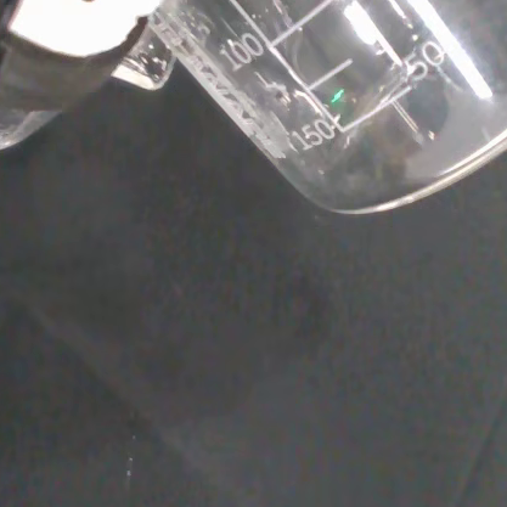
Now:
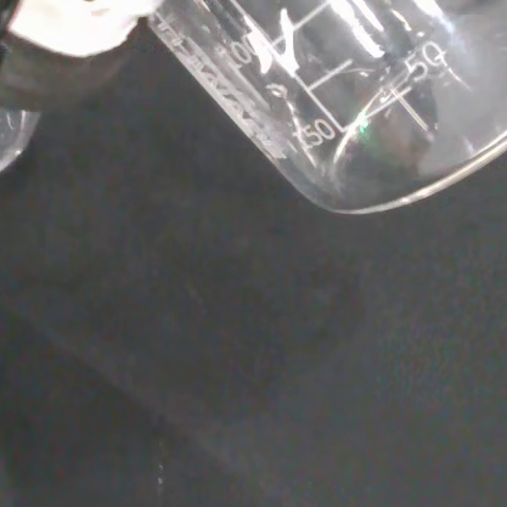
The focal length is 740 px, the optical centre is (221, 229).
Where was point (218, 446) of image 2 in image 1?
[184, 444]
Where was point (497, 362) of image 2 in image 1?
[434, 386]
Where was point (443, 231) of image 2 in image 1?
[406, 258]
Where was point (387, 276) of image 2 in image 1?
[352, 295]
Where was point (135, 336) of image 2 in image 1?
[121, 329]
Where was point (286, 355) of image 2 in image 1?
[255, 362]
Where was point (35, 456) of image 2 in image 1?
[14, 439]
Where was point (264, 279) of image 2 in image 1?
[245, 285]
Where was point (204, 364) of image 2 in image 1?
[181, 363]
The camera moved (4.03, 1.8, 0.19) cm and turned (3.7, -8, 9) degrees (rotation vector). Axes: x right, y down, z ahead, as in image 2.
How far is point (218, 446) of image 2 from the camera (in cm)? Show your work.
In image 1: (184, 444)
Lens distortion: small
Without the rotation = (184, 444) rotated by (-3.7, 8, -9) degrees = (326, 493)
Shift in x = 326 - 218 = 108 px
Pixels from centre = 326 - 221 = 105 px
Depth = (focal length * move right - pixels from centre * move ahead) / shift = (740 * 4.03 - 105 * 0.19) / 108 = (2982.2 - 19.95) / 108 = 2962.25 / 108 = 27.4 cm
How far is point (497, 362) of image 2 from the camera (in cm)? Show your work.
In image 1: (434, 386)
Lens distortion: small
Without the rotation = (434, 386) rotated by (-3.7, 8, -9) degrees = (583, 400)
Shift in x = 583 - 497 = 86 px
Pixels from centre = 583 - 221 = 362 px
Depth = (focal length * move right - pixels from centre * move ahead) / shift = (740 * 4.03 - 362 * 0.19) / 86 = (2982.2 - 68.78) / 86 = 2913.42 / 86 = 33.9 cm
